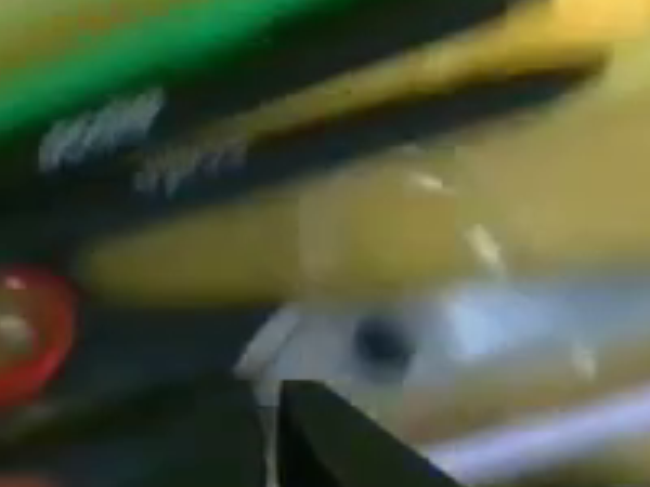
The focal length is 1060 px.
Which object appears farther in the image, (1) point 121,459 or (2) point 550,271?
(2) point 550,271

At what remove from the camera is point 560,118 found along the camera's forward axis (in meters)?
0.197

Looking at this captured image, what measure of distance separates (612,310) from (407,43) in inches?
2.51

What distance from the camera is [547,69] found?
7.41 inches

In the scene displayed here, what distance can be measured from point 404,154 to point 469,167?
0.013 metres

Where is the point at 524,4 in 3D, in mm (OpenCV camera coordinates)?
(33, -40, 184)

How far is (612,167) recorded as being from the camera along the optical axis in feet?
0.652

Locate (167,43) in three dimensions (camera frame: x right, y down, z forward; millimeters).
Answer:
(-27, -34, 176)

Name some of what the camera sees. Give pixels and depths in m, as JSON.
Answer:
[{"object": "green pen", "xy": [118, 63], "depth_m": 0.175}]

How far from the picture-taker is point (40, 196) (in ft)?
0.565

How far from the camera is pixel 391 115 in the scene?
0.181 meters

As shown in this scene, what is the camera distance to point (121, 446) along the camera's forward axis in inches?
7.03

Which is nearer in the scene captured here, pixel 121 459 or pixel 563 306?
pixel 121 459

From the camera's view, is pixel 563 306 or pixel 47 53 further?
pixel 563 306

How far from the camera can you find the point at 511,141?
19.5 centimetres

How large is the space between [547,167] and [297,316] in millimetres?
53

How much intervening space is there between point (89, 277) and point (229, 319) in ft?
0.083

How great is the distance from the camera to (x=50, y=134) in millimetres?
172
